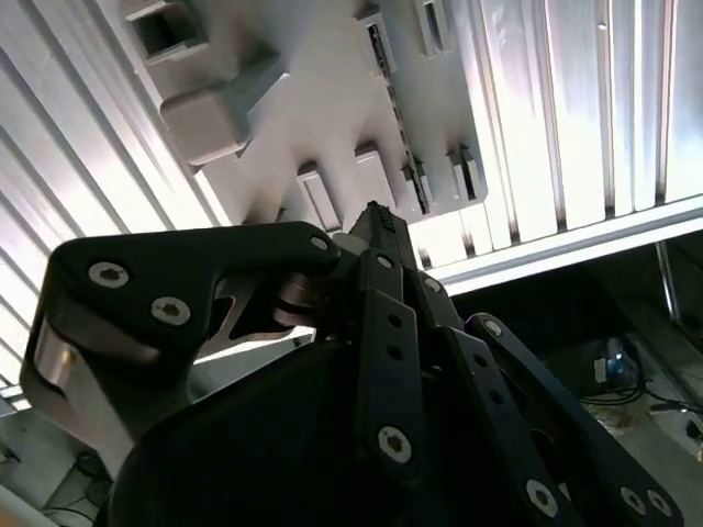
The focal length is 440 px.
Query: Checking: how far is the surface at (432, 279) from the ram seen at (398, 125)?
Result: approximately 8.4 inches
Query: From where this photo was taken, how far away is the ram seen at (398, 125)?
Result: approximately 12.5 inches
Query: If I'm looking through this camera, how far away is the surface at (216, 183)?
Result: approximately 13.6 inches
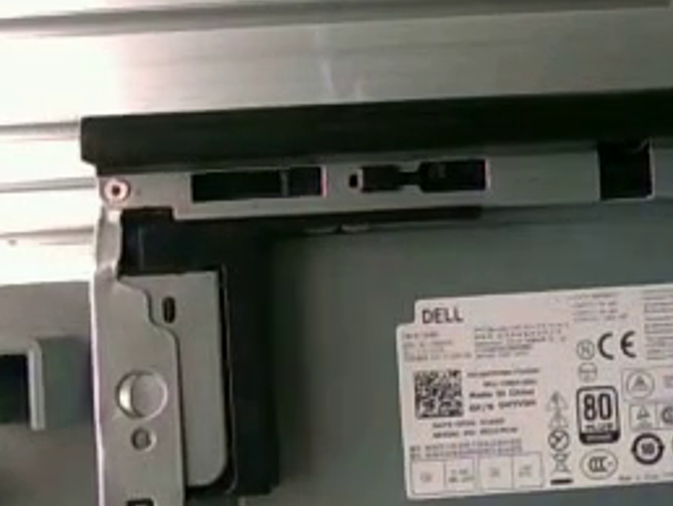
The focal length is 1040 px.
Query: Checking: how far is the surface at (176, 199) from the power supply seen at (546, 392)?
Result: approximately 3.5 inches
Query: From where this photo was taken, how far away is the power supply seen at (546, 392)?
Result: approximately 8.6 inches
Query: If I'm looking through this camera, how far away is the surface at (603, 223)?
Result: approximately 8.6 inches
